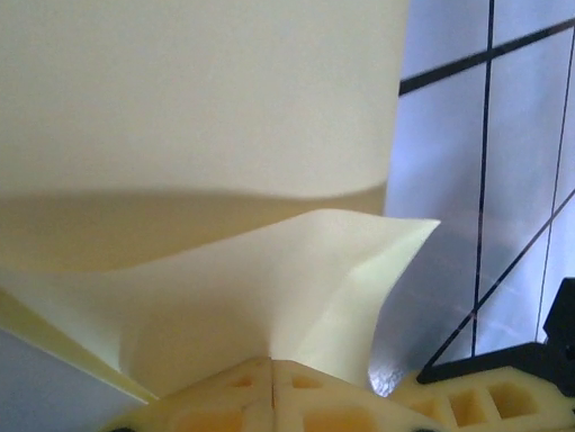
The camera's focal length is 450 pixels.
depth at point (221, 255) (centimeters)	8
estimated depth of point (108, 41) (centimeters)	6
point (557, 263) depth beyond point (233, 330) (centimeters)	21
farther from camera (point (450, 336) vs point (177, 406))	point (450, 336)
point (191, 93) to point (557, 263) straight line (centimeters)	29
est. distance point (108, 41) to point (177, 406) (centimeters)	6
